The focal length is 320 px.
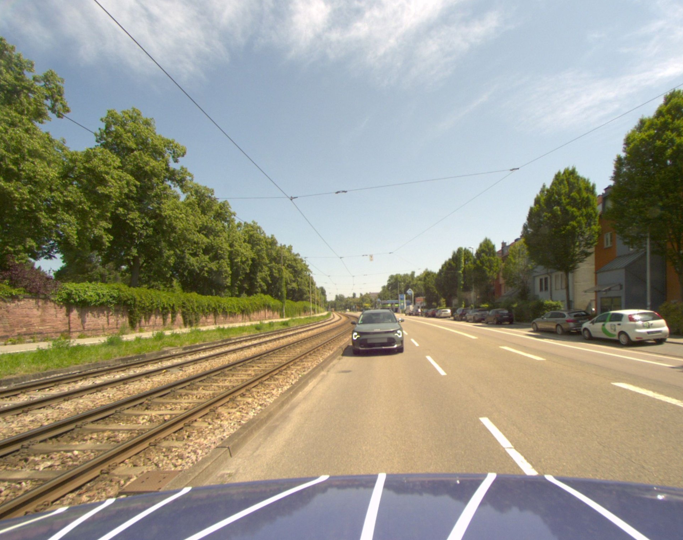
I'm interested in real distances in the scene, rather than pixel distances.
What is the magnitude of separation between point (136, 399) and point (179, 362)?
5.40 m

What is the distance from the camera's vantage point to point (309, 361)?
1064 centimetres

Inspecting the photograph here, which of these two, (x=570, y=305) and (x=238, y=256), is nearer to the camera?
(x=570, y=305)

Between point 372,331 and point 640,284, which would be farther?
point 640,284

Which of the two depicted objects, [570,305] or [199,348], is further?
[570,305]

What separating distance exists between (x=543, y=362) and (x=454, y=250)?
50109 mm

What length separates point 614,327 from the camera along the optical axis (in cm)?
1284

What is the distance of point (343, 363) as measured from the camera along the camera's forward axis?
10108 millimetres

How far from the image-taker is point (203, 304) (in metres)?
29.8

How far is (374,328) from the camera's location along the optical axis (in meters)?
11.0

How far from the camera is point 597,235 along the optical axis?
26064 millimetres

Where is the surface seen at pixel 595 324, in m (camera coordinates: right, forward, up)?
(12.45, 14.18, -2.59)

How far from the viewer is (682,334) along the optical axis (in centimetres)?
1333

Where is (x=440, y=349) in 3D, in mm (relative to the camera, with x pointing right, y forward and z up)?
(3981, 12225, -3137)

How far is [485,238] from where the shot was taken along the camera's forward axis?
44865mm

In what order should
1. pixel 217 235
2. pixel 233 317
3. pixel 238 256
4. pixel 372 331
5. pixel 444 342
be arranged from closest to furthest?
pixel 372 331, pixel 444 342, pixel 233 317, pixel 217 235, pixel 238 256

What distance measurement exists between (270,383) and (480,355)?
22.6 feet

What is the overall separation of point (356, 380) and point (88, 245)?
1856cm

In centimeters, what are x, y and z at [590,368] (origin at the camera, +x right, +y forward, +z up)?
(651, 744, -252)

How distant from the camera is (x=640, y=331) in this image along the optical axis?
38.6 ft

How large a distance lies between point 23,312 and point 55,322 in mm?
1464

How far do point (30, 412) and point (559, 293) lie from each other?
1454 inches

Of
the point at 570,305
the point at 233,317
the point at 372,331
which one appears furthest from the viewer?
the point at 233,317
